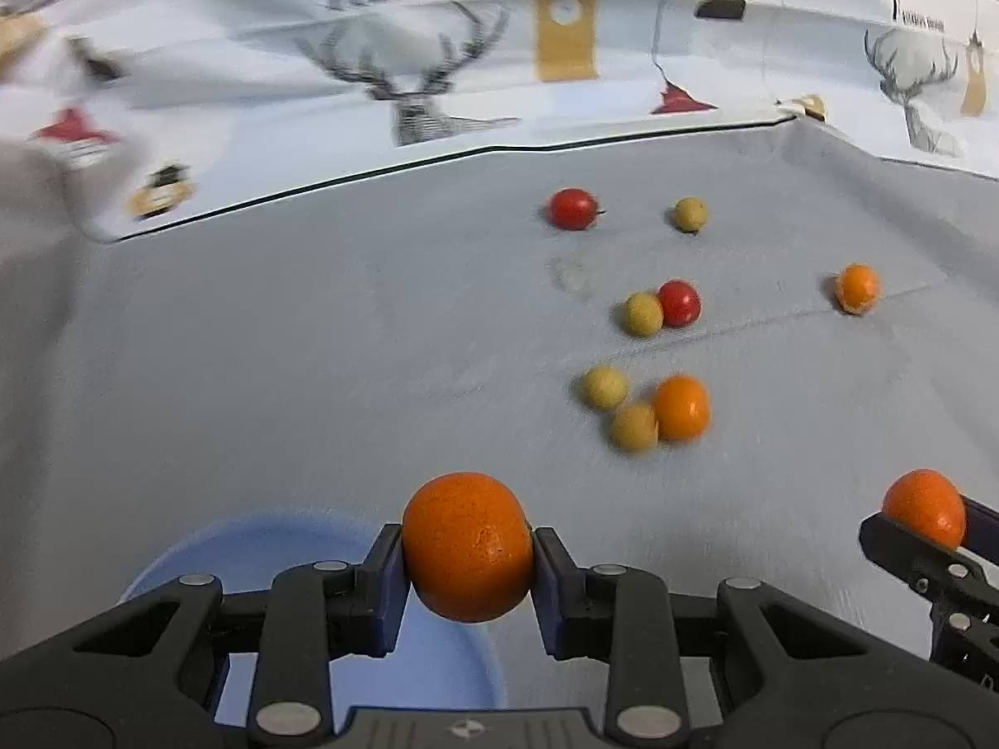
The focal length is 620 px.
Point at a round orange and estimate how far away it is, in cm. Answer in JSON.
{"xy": [464, 527], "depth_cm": 13.1}
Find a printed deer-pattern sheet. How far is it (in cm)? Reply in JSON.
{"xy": [212, 81], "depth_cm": 45.5}
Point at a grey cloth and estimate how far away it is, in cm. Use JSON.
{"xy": [52, 404], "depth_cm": 32.3}
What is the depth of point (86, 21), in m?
0.367
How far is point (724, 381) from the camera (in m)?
0.373
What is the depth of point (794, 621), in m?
0.081
